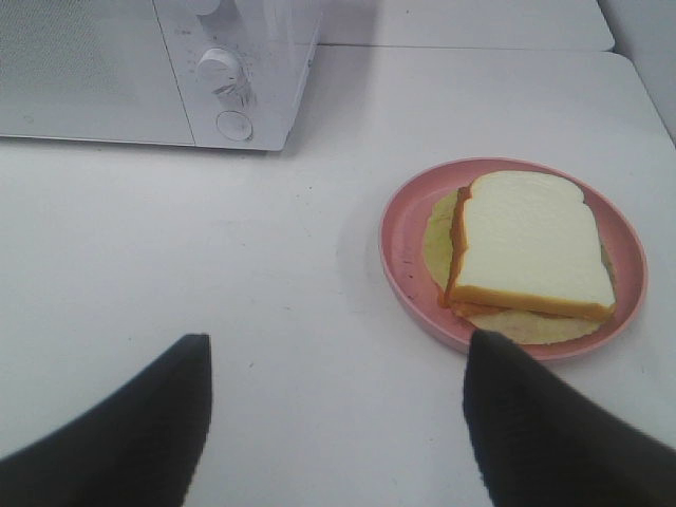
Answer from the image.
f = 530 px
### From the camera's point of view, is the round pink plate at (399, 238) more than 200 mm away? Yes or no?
Yes.

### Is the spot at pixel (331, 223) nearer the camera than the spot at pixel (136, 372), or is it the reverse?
The spot at pixel (136, 372).

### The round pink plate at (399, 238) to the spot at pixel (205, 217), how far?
About 186 mm.

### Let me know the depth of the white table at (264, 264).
About 463 mm.

